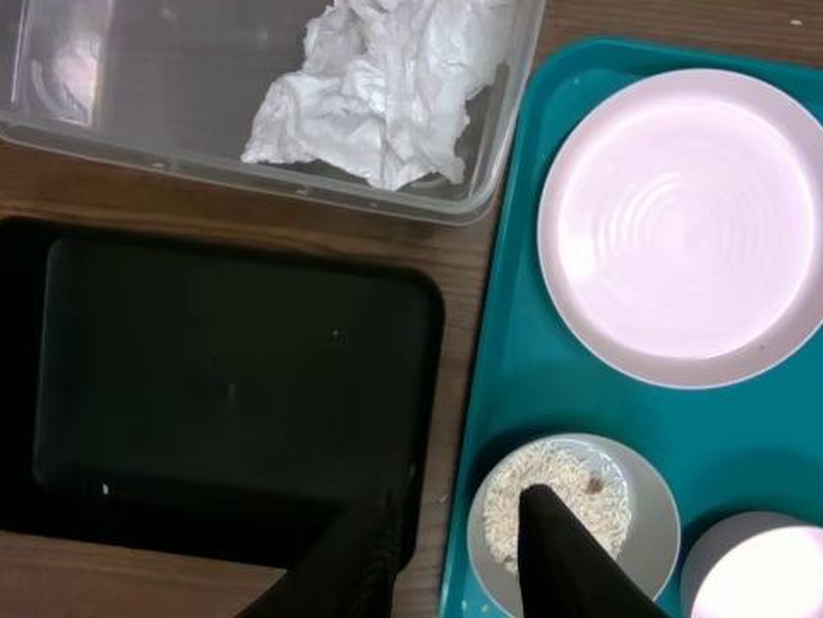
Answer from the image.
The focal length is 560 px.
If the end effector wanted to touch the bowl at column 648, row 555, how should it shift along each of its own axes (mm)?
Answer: right by 113 mm, then down by 205 mm, then forward by 163 mm
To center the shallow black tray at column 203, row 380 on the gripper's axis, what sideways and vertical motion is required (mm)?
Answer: left by 165 mm, then down by 124 mm
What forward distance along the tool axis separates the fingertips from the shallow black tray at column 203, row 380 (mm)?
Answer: 228 mm
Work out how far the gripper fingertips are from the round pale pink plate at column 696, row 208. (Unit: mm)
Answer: 298 mm
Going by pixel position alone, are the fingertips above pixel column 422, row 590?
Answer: yes
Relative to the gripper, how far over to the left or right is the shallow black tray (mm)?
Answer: left by 165 mm
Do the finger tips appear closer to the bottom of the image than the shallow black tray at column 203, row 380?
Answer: yes
